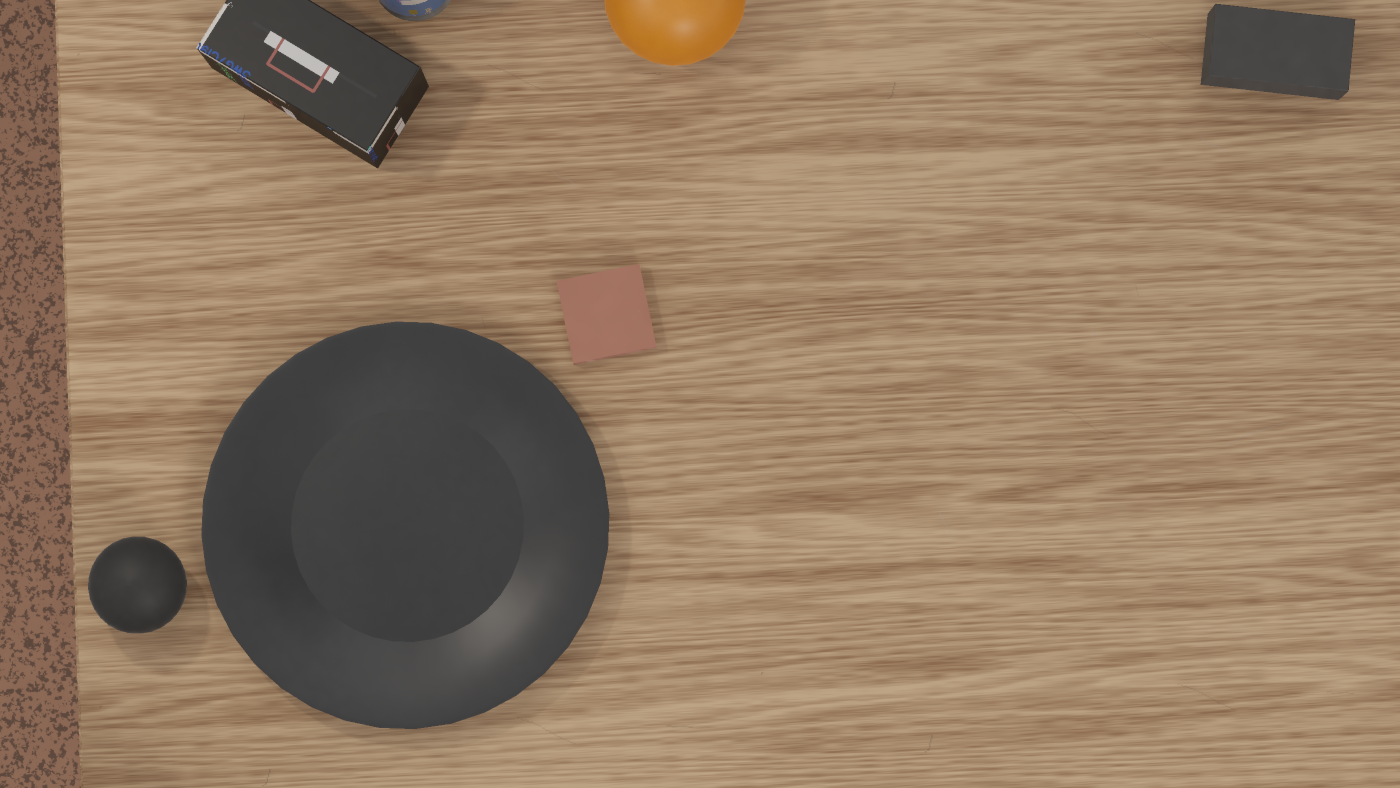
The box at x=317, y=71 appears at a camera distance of 1.87 m.
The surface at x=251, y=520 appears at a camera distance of 1.89 m.
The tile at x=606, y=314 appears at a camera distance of 1.91 m.
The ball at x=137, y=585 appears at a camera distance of 1.85 m.
